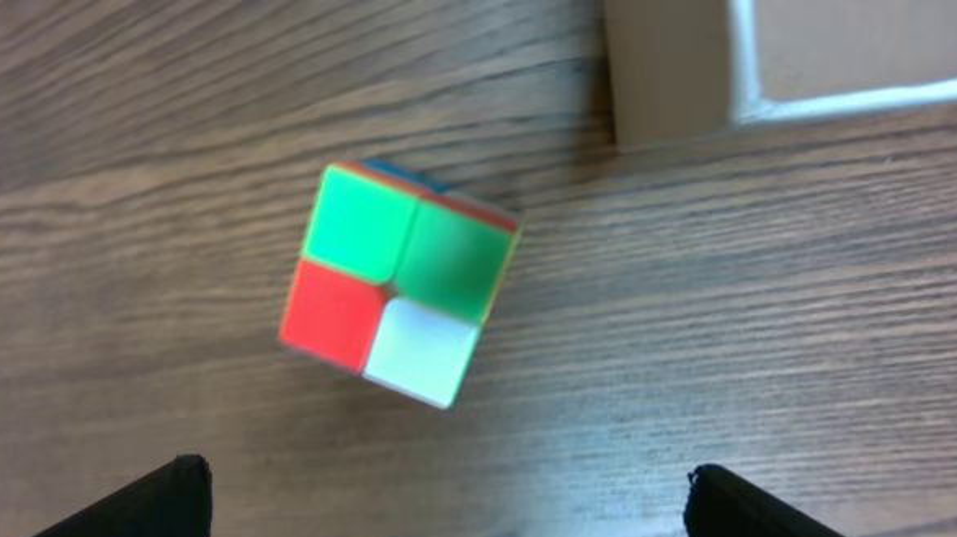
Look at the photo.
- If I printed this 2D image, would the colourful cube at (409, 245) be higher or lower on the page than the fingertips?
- higher
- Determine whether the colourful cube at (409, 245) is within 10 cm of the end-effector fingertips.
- yep
